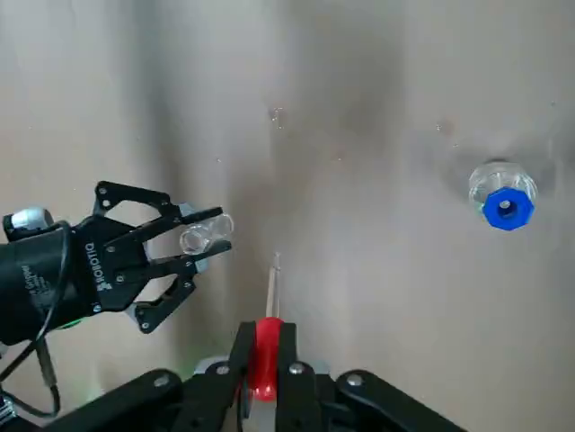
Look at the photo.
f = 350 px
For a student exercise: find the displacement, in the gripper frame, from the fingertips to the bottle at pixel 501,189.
186 mm right / 62 mm up / 142 mm forward
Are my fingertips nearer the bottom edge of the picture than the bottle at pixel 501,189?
yes
